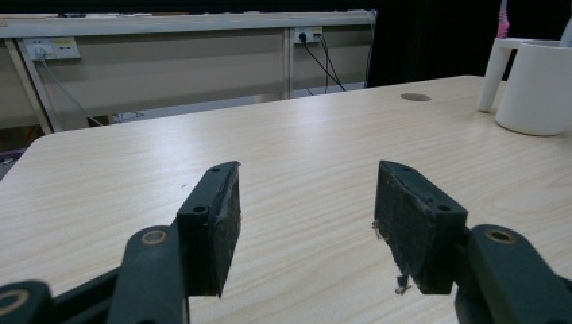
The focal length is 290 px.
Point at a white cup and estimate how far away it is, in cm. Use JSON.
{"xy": [534, 108], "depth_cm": 33.0}
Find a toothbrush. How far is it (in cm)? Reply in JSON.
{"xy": [503, 15], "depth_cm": 37.1}
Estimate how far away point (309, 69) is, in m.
1.73
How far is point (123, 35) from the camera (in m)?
1.27
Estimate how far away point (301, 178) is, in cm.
26.4
